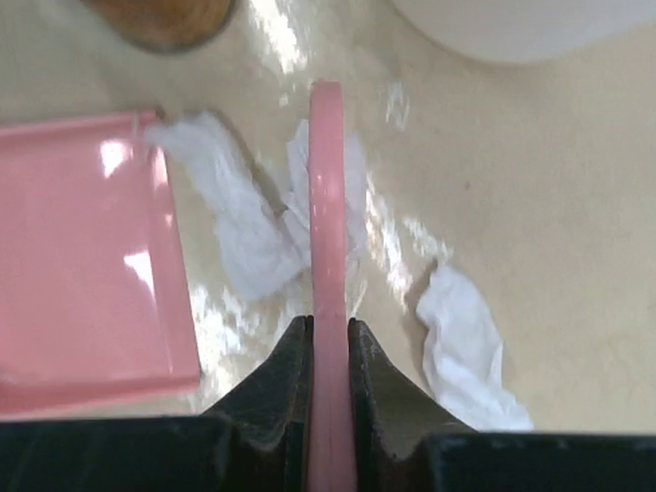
### the depth at the pink dustpan at (46, 259)? Roughly is fine. Reply in plain English.
27 cm from the camera.

### From where this photo was taken, how far away is pixel (480, 59)? Roughly is fine. Reply in plain English.
Somewhere near 27 cm.

### I want to know how far the thin pink brush at (328, 192) is from the camera. Roughly is fine. Reply in plain English.
The camera is 15 cm from the thin pink brush at (328, 192).

### Estimate depth: pixel (515, 109). Roughly is fine. Reply in plain English.
Maybe 28 cm.

